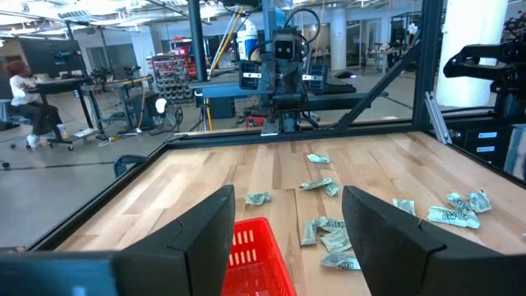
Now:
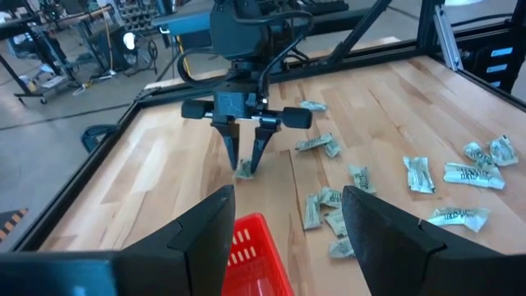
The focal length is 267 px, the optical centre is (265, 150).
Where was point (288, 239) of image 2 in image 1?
[286, 252]
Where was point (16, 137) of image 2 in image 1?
[36, 177]
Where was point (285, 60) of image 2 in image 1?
[298, 123]
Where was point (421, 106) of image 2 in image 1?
[413, 166]
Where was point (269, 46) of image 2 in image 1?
moved
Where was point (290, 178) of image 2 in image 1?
[293, 209]
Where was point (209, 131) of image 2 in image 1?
[225, 170]
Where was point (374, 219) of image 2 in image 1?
on the gripper
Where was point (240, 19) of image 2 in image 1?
moved
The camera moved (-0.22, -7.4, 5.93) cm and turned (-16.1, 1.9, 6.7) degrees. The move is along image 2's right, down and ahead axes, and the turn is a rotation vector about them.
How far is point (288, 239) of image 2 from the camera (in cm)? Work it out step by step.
In image 1: (286, 252)
Lens distortion: small
Corrected for the turn = (286, 252) rotated by (16.1, -1.9, -6.7) degrees = (283, 170)
Shift in y = 170 − 239 = -69 px
Pixels from centre = 170 − 150 = 20 px
Depth = (focal length × move down − pixels from centre × move ahead) / shift = (267 × (-7.4) − 20 × 5.93) / (-69) = (-1975.8 − 118.6) / (-69) = -2094.4 / (-69) = 30.4 cm
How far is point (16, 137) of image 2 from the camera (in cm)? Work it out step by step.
In image 1: (36, 177)
Lens distortion: small
Corrected for the turn = (36, 177) rotated by (16.1, -1.9, -6.7) degrees = (21, 129)
Shift in y = 129 − 137 = -8 px, too small to triangulate
Depth by eye ≈ 277.0 cm
